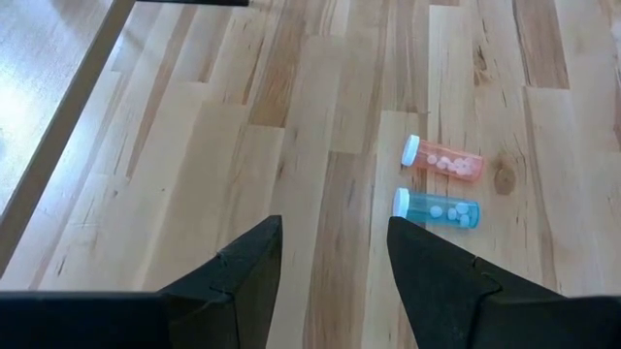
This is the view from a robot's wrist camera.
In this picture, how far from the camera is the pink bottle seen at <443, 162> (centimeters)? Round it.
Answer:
27 cm
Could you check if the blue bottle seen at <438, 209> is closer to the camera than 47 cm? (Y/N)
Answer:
Y
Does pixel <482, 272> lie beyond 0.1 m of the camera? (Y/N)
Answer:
N
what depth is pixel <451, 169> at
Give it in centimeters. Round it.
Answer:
27 cm
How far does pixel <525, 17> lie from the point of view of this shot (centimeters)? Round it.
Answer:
33 cm
